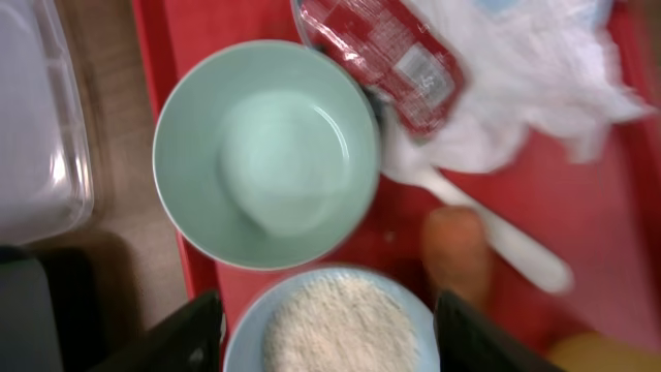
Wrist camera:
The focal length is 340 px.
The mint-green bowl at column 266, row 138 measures 4.7 in across.
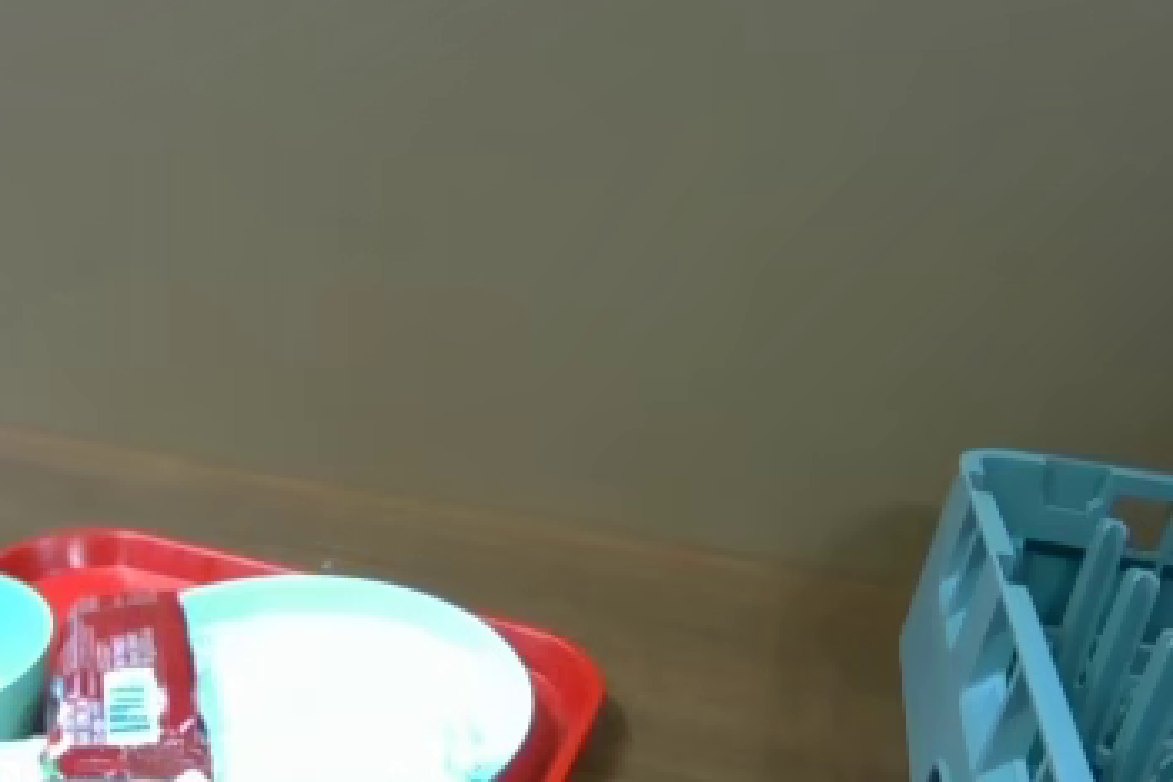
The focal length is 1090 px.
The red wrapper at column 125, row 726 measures 1.9 in across.
